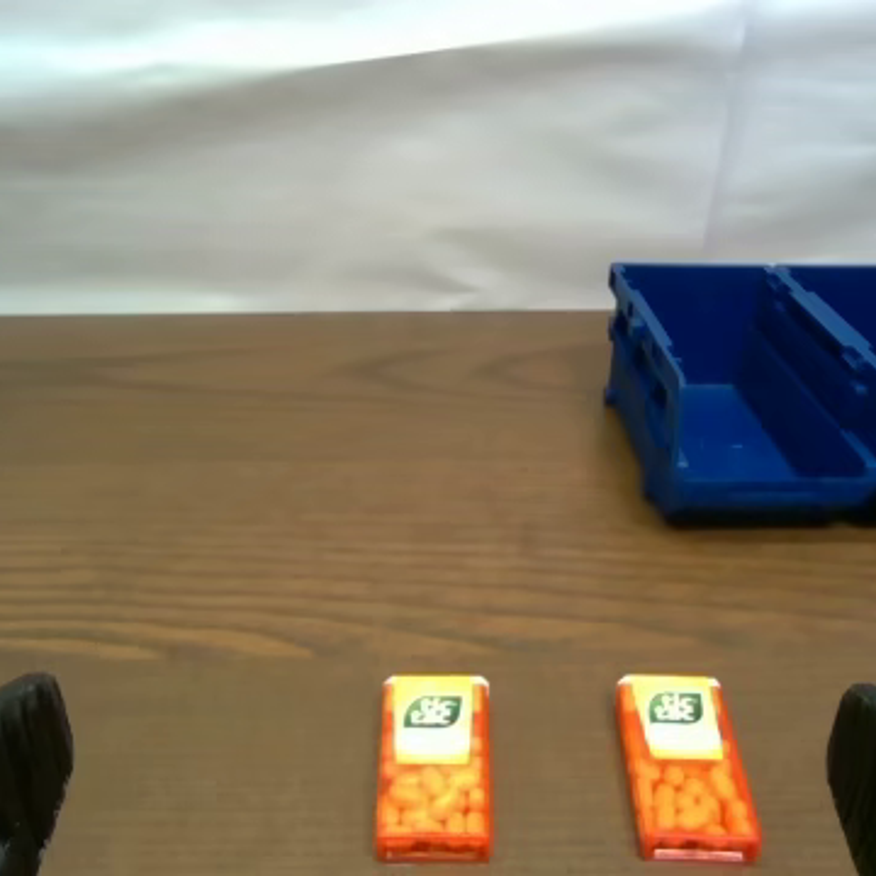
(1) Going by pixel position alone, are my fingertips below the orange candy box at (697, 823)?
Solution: no
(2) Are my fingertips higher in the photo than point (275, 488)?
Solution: no
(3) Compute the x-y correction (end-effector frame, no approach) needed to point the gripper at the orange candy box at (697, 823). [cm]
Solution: right: 7.6, down: 14.2
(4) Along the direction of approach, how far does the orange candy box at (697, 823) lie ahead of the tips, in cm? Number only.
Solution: 10.0
